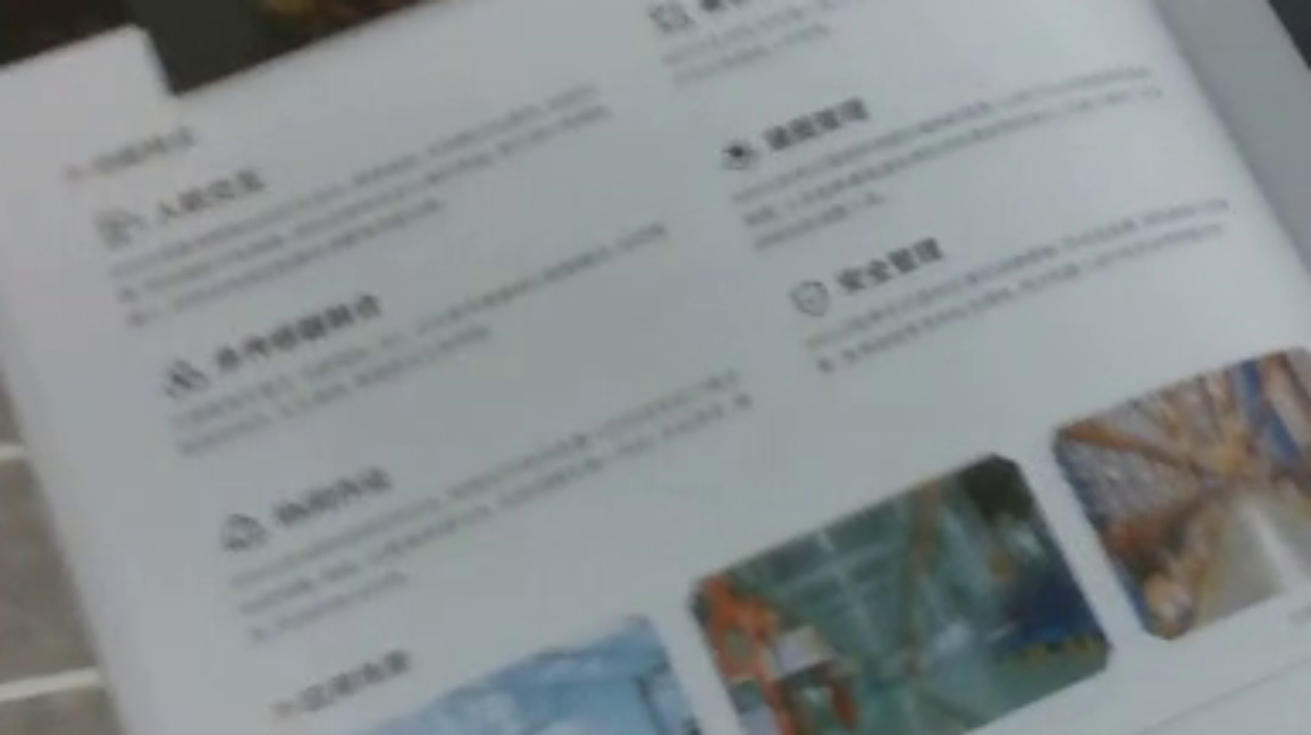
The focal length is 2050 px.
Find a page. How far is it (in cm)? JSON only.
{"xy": [709, 430], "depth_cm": 33.6}
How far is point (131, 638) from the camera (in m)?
0.317
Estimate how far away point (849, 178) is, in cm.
35.8
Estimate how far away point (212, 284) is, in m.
0.340
